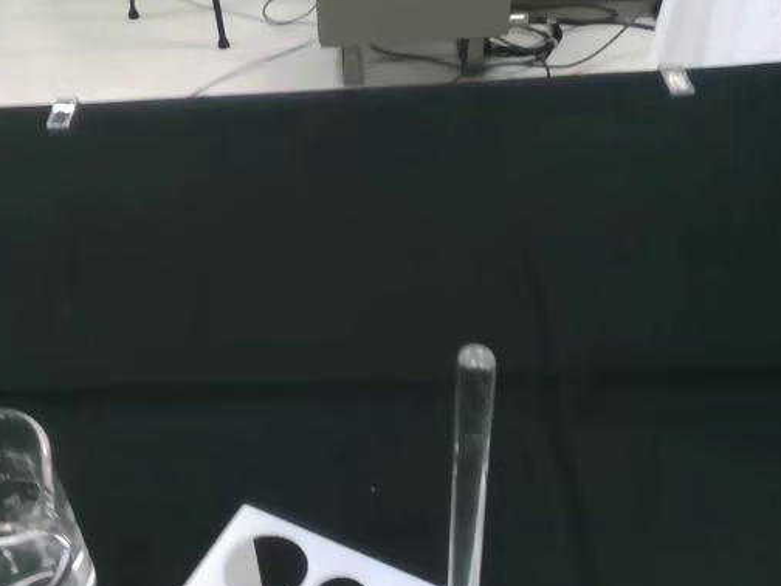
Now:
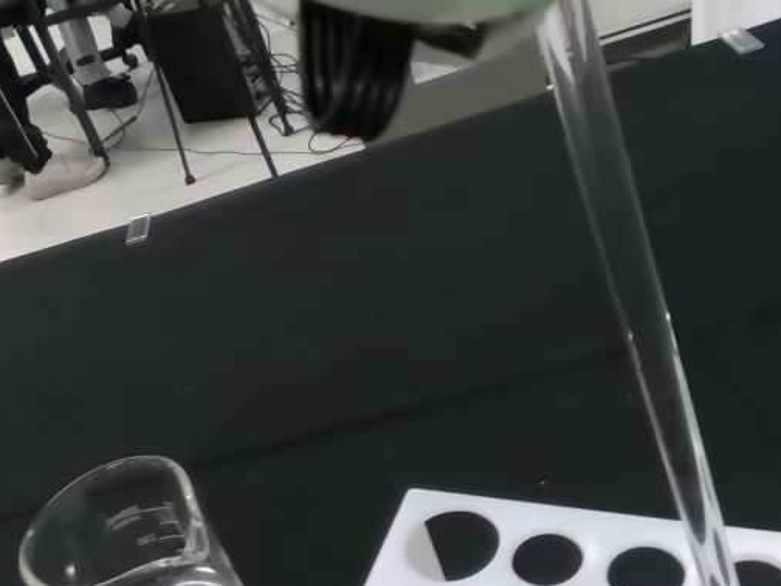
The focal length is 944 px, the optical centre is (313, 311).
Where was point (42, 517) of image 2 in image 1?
out of view
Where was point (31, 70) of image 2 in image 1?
out of view
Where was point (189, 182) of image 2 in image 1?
[132, 16]
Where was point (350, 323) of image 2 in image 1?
[243, 280]
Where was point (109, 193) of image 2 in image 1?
[46, 5]
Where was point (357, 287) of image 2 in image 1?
[258, 244]
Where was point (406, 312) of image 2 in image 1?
[297, 283]
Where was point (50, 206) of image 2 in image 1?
out of view
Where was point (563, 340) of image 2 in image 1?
[427, 352]
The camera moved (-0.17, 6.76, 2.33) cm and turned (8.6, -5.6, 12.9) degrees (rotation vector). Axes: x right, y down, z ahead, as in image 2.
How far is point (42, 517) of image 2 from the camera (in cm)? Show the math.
Same point in image 1: out of view, so can't triangulate
Depth: about 36.4 cm
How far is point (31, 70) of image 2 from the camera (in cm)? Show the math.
Same point in image 1: out of view, so can't triangulate
Depth: about 341.1 cm
